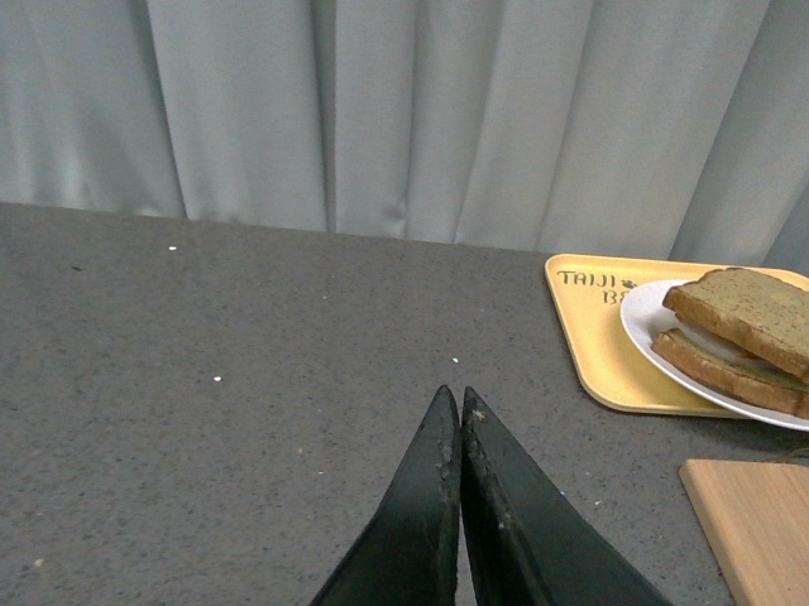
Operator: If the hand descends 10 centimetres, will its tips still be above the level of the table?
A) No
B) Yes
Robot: B) Yes
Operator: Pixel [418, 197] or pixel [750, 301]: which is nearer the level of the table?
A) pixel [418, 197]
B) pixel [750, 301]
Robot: A) pixel [418, 197]
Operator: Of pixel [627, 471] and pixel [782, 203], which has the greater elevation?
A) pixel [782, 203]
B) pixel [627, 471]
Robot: A) pixel [782, 203]
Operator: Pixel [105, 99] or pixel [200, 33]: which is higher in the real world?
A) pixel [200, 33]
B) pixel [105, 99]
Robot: A) pixel [200, 33]
